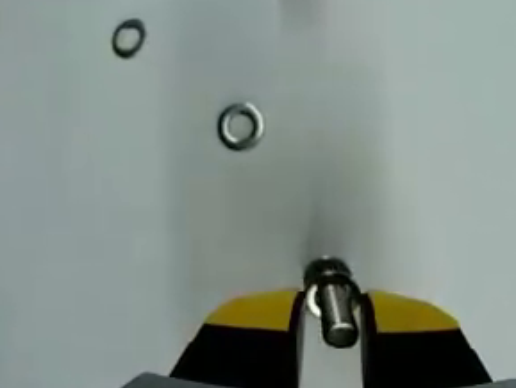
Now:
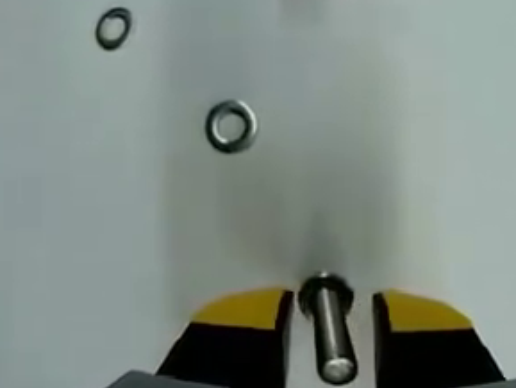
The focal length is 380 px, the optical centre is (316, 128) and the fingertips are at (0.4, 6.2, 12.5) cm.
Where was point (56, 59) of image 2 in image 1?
[71, 67]
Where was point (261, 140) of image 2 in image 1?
[268, 139]
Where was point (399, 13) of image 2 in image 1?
[390, 21]
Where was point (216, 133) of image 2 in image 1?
[227, 133]
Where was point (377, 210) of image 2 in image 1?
[372, 207]
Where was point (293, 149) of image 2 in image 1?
[298, 148]
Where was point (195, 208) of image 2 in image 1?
[207, 205]
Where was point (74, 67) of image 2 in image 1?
[89, 74]
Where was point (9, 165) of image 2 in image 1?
[25, 168]
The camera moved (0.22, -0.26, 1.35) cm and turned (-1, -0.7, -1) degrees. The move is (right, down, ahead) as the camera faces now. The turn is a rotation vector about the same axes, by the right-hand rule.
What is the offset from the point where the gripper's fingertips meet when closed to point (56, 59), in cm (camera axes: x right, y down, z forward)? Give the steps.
Match in image 1: (71, 67)
Lens distortion: too large to triangulate
Depth by eye ≈ 14.1 cm
Right of the camera ≈ -11.8 cm
Down from the camera ≈ -3.1 cm
Offset = (right, down, depth) − fingertips = (-11.8, -3.1, 14.1) − (0.4, 6.2, 12.5) = (-12.2, -9.3, 1.6) cm
Between the fingers? no
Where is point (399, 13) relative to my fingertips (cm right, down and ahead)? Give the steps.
Match in image 1: (390, 21)
Lens distortion: small
Without the rotation = (390, 21) rotated by (1, 0.7, 1) degrees = (397, 15)
Shift in x = 397 − 399 = -2 px, too small to triangulate
Depth by eye ≈ 14.5 cm
Right of the camera ≈ 3.3 cm
Down from the camera ≈ -4.6 cm
Offset = (right, down, depth) − fingertips = (3.3, -4.6, 14.5) − (0.4, 6.2, 12.5) = (2.9, -10.8, 2.0) cm
Between the fingers? no
